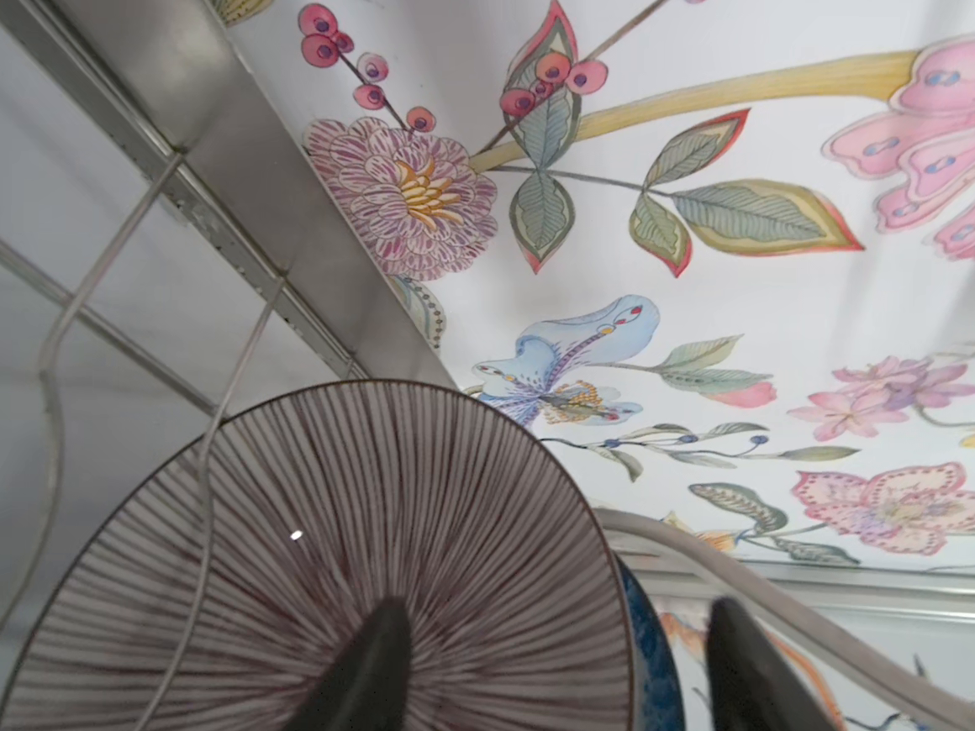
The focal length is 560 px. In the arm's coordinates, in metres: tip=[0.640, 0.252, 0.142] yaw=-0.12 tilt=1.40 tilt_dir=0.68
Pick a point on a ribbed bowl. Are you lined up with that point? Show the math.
Ribbed bowl: pixel (468, 527)
Where the gripper would land if lowered vertically: (128, 609)
Gap right in the picture ≈ 0.038 m
Gap up in the picture ≈ 0.014 m
Picture right, in the arm's axes = (cos(yaw), sin(yaw)) = (cos(-0.12), sin(-0.12)) = (0.993, -0.120)
Picture up, in the arm's axes = (-sin(yaw), cos(yaw)) = (0.120, 0.993)
Move = gap right * picture right + gap up * picture up = 0.038 * (0.993, -0.120) + 0.014 * (0.120, 0.993) = (0.039, 0.009) m
Goal = tip + move = (0.640, 0.252) + (0.039, 0.009) = (0.679, 0.261) m
Distance to move = sqrt(0.039^2 + 0.009^2) = 0.040 m
Lined up (within 0.02 m)? 0.040 >= 0.02, so no
